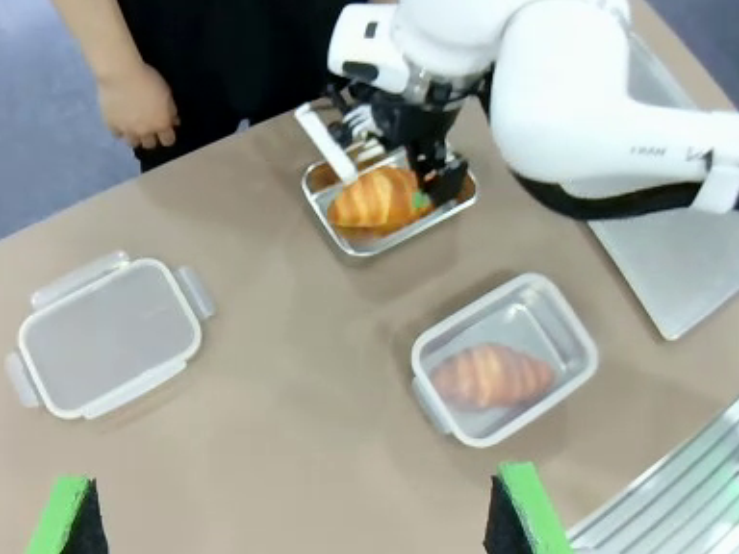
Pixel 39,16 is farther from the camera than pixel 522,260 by 1.112 metres.
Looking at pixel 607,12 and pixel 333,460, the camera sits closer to pixel 607,12.
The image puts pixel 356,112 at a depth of 0.588 metres.
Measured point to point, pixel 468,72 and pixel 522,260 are 0.348 metres apart.
